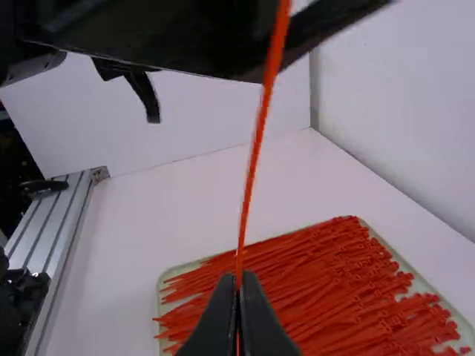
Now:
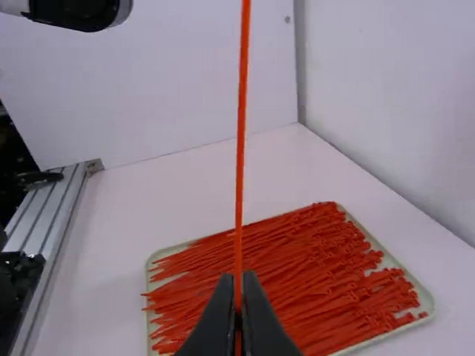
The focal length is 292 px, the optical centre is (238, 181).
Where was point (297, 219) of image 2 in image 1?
[317, 236]
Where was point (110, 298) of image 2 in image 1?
[119, 322]
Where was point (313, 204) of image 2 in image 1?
[334, 218]
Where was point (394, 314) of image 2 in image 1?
[433, 348]
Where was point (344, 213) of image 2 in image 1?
[367, 229]
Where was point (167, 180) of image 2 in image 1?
[176, 189]
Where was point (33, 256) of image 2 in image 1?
[37, 274]
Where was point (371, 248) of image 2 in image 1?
[400, 269]
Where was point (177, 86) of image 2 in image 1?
[187, 91]
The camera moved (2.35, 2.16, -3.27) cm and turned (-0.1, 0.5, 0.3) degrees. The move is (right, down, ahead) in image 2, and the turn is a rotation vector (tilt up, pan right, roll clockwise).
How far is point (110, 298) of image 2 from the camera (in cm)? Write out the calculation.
Same point in image 1: (119, 322)
Lens distortion: small
Without the rotation = (119, 322) rotated by (0.1, -0.5, -0.3) degrees = (117, 323)
Parallax in y = 323 − 298 = 25 px
Pixels from centre = 323 − 181 = 142 px
Depth = (focal length × move down − pixels from centre × move ahead) ÷ parallax = (292 × 2.16 − 142 × (-3.27)) ÷ 25 = (630.72 − (-464.34)) ÷ 25 = 1095.06 ÷ 25 = 43.8 cm
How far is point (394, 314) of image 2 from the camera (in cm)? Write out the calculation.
Same point in image 1: (433, 348)
Lens distortion: small
Without the rotation = (433, 348) rotated by (0.1, -0.5, -0.3) degrees = (430, 345)
Parallax in x = 430 − 394 = 36 px
Pixels from centre = 430 − 238 = 192 px
Depth = (focal length × move right − pixels from centre × move ahead) ÷ parallax = (292 × 2.35 − 192 × (-3.27)) ÷ 36 = (686.2 − (-627.84)) ÷ 36 = 1314.04 ÷ 36 = 36.5 cm
